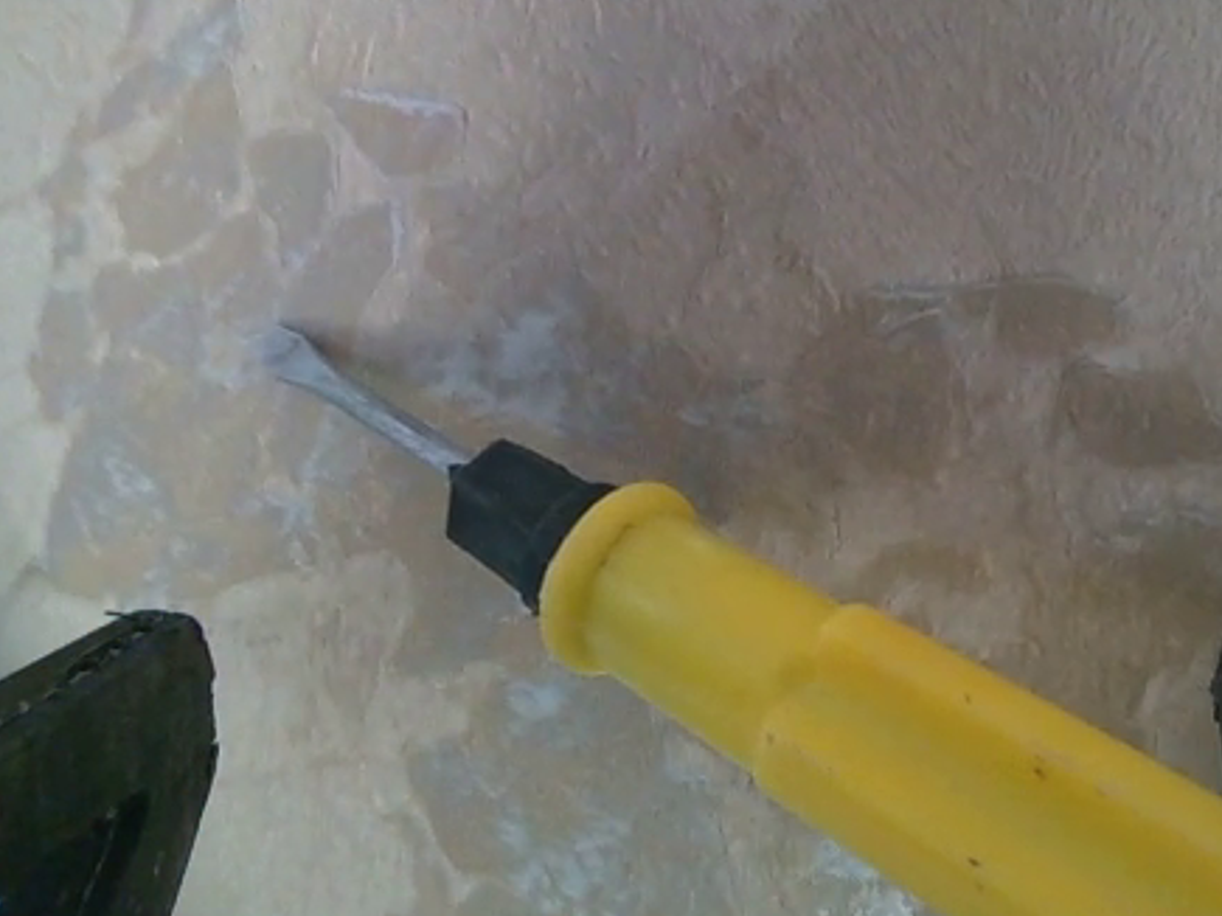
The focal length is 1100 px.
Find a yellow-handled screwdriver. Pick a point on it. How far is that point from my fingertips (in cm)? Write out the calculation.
Where the fingertips would meet: at (713, 677), depth ≈ 9.6 cm
Yellow-handled screwdriver: at (1063, 847), depth ≈ 7.3 cm
Ahead = object depth − fingertip depth = 7.3 − 9.6 = -2.3 cm
Right of the fingertips ≈ 2.3 cm
Down from the fingertips ≈ 0.4 cm
Straight-line distance = √(ahead² + right² + down²) = √((-2.3)² + 2.3² + 0.4²) = 3.3 cm
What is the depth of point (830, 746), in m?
0.084
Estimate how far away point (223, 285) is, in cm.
15.2
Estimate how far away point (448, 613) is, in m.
0.133
